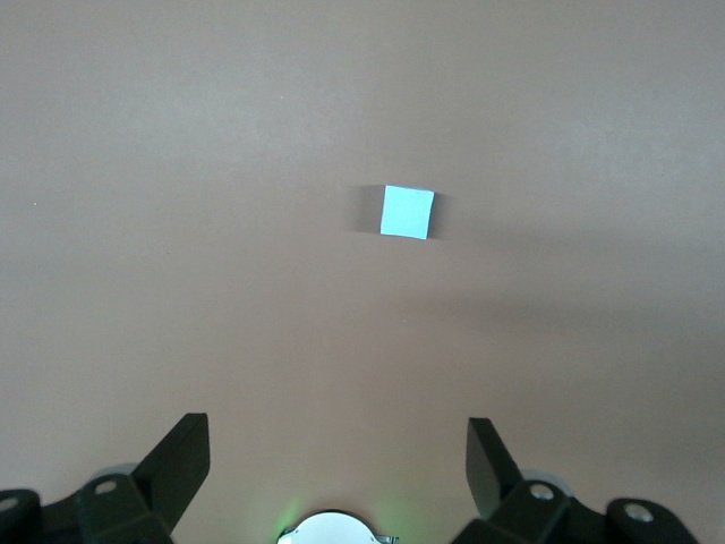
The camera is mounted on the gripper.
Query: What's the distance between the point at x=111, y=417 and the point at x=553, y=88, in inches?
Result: 31.6 in
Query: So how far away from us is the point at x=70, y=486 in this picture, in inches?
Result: 28.5 in
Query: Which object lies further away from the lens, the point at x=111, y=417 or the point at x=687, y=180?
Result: The point at x=111, y=417
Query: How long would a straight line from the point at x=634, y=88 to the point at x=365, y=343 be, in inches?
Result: 19.2 in
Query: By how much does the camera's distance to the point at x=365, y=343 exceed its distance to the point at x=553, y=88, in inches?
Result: 3.5 in
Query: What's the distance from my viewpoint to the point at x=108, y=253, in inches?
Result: 24.7 in
